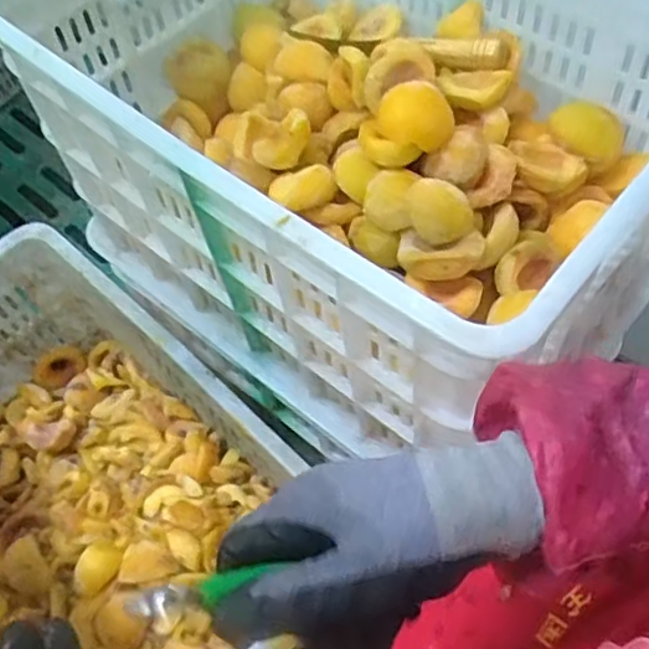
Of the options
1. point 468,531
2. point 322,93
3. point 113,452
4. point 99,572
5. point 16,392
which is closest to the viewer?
point 468,531

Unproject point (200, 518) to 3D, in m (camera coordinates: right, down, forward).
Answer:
(-0.129, 0.203, 0.783)

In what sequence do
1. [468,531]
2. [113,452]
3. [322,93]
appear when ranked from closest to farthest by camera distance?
[468,531]
[322,93]
[113,452]

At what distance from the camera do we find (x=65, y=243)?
2.790 ft

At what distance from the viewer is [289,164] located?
25.45 inches

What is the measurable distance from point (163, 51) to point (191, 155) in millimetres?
337

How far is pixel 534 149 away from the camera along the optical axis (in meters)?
0.628

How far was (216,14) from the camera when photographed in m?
0.798

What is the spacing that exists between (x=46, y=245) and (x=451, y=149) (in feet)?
1.620

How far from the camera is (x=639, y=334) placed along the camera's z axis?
1.093 meters

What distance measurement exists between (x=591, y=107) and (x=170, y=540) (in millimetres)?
573

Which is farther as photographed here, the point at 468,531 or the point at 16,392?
the point at 16,392

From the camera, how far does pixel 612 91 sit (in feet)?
2.106

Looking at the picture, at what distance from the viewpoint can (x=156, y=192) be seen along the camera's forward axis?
0.611m

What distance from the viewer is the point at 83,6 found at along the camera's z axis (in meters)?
0.680

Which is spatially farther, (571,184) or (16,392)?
(16,392)

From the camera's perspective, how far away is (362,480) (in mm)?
333

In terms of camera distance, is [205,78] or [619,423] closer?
[619,423]

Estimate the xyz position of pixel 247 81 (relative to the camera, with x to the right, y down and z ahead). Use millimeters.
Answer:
(-78, -251, 788)

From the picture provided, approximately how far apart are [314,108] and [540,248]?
238 millimetres

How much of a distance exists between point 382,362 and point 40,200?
1400 millimetres

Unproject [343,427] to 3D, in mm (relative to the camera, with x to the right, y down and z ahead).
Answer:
(17, 94, 671)

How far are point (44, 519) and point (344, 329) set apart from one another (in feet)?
1.609
